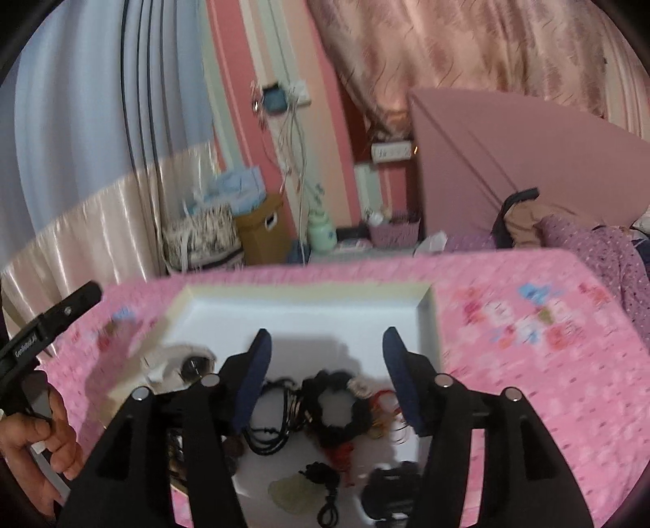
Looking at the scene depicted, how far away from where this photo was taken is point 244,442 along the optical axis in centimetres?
16.1

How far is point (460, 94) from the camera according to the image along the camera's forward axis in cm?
58.5

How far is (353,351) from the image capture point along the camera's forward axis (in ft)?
0.720

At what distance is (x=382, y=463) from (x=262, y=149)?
98.5 cm

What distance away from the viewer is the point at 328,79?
69.2cm

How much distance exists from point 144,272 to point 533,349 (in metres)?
0.726

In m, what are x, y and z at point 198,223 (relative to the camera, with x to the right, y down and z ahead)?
(-0.349, -0.119, 0.621)

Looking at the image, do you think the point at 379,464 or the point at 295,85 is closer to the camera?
the point at 379,464

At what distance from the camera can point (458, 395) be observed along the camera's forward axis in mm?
64

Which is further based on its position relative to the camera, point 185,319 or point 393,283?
point 185,319

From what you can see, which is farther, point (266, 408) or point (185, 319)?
point (185, 319)

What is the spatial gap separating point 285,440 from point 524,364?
0.208 metres

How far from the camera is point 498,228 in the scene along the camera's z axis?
28.46 inches

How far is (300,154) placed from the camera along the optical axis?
0.862 m

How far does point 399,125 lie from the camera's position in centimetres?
75.5

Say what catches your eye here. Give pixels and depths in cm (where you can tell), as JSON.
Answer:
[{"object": "cardboard box", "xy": [262, 232], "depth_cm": 82.0}, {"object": "tray", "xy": [301, 293], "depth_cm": 27.9}, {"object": "pink headboard", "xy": [508, 163], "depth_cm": 63.8}, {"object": "green bottle", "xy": [321, 232], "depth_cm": 96.1}, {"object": "red bracelet", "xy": [384, 406]}, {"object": "pale jade pendant", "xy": [291, 494]}]

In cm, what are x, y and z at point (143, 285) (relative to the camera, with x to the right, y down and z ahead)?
(-36.7, 3.8, 41.0)

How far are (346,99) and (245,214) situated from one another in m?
0.531
